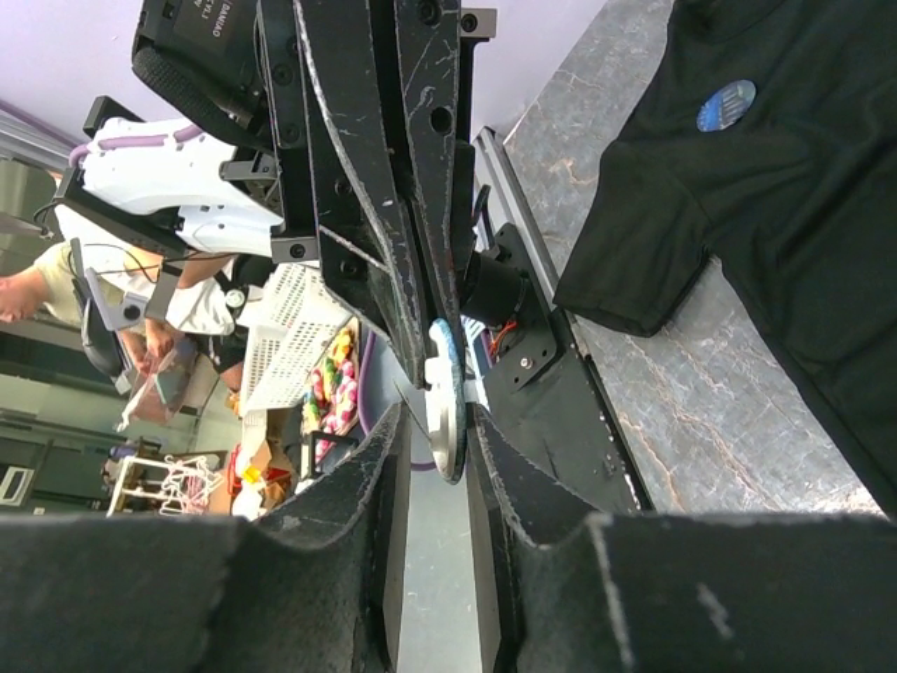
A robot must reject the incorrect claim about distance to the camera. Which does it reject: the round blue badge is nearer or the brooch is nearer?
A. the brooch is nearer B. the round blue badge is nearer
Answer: B. the round blue badge is nearer
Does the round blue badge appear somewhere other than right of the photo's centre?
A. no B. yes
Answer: A. no
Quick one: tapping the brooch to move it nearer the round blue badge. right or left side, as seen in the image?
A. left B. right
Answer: A. left
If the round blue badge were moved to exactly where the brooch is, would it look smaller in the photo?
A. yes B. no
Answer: B. no
